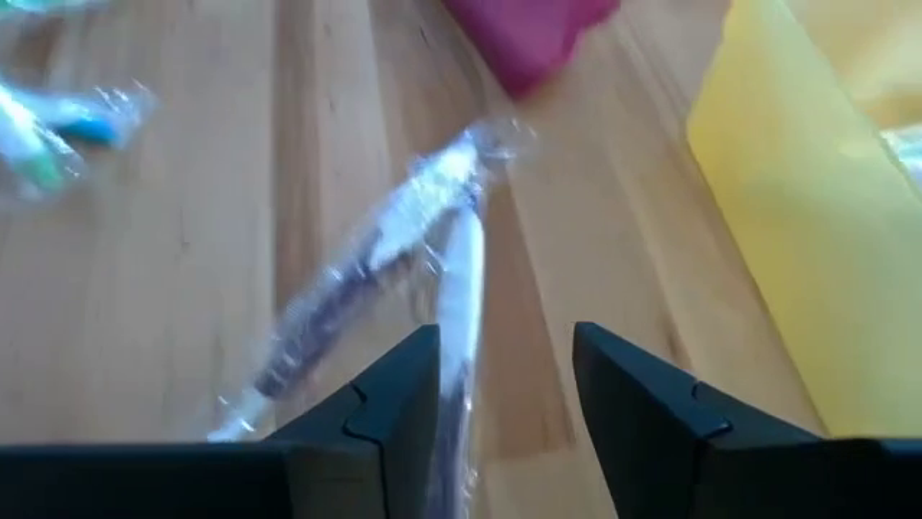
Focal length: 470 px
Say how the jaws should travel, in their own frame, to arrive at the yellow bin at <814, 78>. 8.1 cm to the right, 5.7 cm up, 3.7 cm forward
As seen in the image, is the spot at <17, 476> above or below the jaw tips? below
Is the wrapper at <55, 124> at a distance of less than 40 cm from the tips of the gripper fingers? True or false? true
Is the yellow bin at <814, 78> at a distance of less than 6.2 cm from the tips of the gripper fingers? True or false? false
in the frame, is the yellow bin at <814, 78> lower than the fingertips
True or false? false
